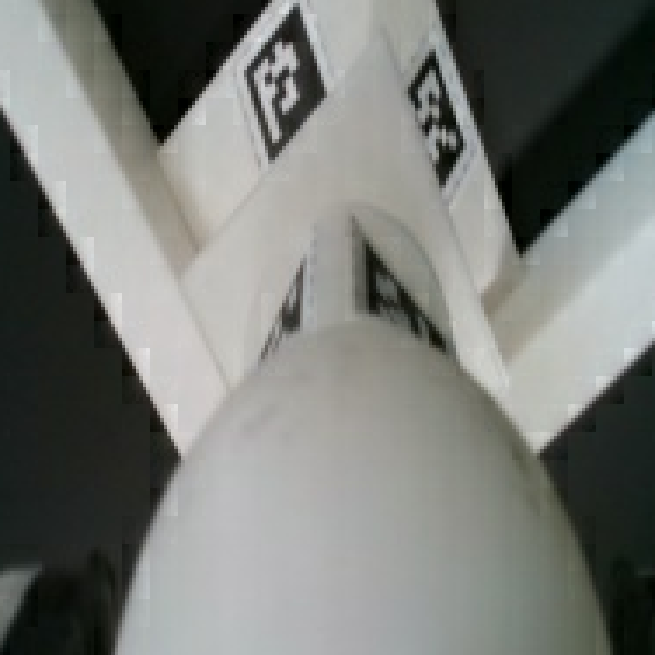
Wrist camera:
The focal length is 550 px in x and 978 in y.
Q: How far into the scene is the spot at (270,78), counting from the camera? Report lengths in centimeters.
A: 16.3 cm
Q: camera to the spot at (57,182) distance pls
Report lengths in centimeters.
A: 15.2 cm
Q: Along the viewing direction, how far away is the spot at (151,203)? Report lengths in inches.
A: 6.3 in
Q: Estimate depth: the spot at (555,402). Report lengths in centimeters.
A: 16.8 cm
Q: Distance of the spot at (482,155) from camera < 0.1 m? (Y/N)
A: N
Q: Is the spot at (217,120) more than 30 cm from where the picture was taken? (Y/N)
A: N
